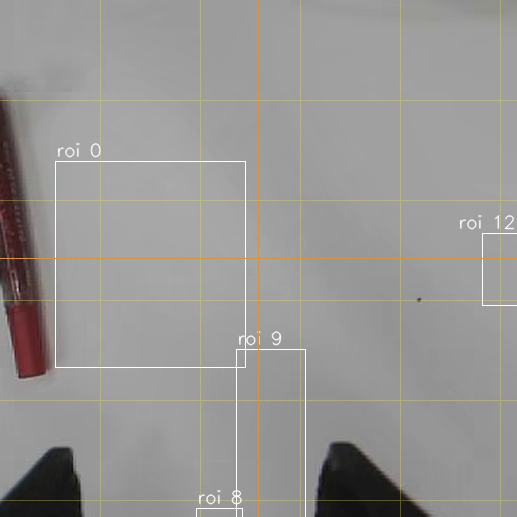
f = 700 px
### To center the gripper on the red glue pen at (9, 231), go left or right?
left

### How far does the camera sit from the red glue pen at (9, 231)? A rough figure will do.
12 inches

